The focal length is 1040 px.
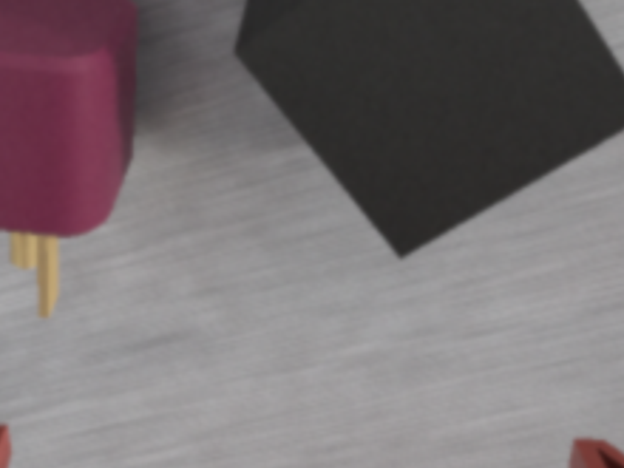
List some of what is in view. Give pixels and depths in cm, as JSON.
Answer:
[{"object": "plug", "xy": [1, 114], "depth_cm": 12.5}, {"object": "cube", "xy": [432, 46], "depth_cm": 11.5}]

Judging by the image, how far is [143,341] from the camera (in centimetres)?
18.0

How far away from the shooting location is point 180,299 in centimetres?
17.5

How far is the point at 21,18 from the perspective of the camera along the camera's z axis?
132mm

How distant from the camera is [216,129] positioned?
0.520ft
